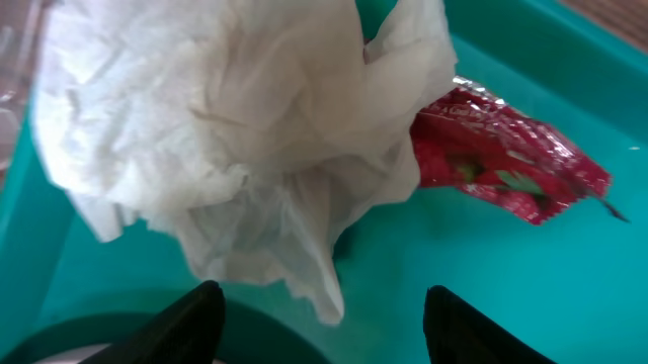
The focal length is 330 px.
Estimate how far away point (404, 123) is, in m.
0.074
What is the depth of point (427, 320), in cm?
9.4
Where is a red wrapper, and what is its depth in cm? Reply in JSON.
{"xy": [493, 153], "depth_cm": 7.7}
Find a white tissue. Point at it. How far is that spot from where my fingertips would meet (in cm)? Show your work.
Where the fingertips would meet: at (321, 299), depth ≈ 9.5 cm
White tissue: at (221, 122), depth ≈ 7.6 cm
Ahead = object depth - fingertip depth = 7.6 - 9.5 = -1.9 cm
Right of the fingertips ≈ -2.3 cm
Down from the fingertips ≈ -4.8 cm
Distance = sqrt(ahead^2 + right^2 + down^2) = sqrt((-1.9)^2 + (-2.3)^2 + (-4.8)^2) = 5.7 cm
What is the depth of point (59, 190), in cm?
11.6
